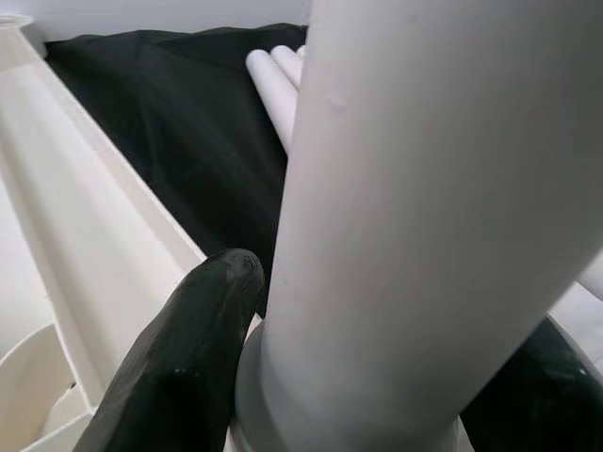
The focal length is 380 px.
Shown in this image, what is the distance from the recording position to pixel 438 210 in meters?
0.046

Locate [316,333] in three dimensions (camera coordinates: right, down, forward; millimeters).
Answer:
(2, 16, 55)

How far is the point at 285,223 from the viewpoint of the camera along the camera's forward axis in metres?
0.057

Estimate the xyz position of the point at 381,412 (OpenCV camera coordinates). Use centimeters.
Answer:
(1.2, 2.9, 5.7)

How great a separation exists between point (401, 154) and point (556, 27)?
0.019m

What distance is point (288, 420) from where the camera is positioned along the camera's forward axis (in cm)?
6.2

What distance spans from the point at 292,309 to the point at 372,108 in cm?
3.1

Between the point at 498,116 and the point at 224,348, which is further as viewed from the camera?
the point at 224,348

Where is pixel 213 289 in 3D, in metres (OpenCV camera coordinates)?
(-0.016, 0.012, 0.068)

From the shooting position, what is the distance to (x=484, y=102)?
0.040 m

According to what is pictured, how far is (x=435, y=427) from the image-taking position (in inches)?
2.42

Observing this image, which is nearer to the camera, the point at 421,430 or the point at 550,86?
the point at 550,86

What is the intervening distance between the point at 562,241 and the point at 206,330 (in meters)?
0.052

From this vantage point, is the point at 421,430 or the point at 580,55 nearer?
the point at 580,55

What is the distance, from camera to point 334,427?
5.9 cm

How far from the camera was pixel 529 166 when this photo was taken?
0.043m

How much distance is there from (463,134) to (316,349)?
3.5 cm

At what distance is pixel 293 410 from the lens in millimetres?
61

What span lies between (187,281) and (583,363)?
0.220 feet

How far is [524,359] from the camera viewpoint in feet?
0.192
